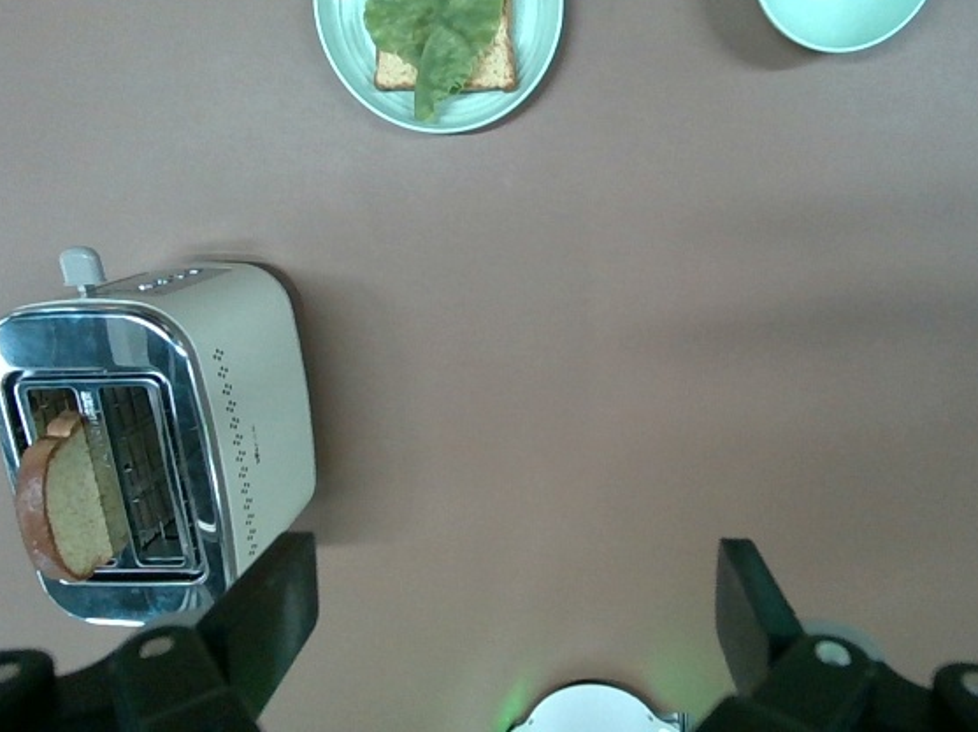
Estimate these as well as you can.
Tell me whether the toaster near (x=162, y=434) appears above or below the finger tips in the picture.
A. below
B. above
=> B
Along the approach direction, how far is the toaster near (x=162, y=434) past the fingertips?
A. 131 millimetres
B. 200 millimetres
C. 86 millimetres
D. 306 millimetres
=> D
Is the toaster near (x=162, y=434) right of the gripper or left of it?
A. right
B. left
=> B
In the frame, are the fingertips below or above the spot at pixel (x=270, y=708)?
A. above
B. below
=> A
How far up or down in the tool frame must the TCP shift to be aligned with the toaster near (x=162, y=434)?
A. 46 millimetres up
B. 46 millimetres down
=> B
